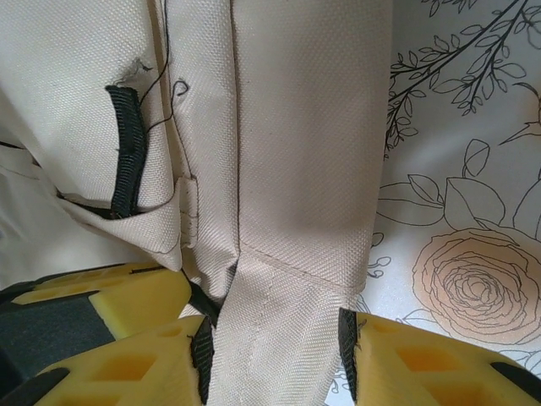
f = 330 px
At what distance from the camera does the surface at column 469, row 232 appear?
Around 9.6 centimetres.

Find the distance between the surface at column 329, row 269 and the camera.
Around 10.6 centimetres.

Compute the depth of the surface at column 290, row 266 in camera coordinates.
Around 11.4 centimetres.

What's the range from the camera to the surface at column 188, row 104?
Around 10.9 centimetres.

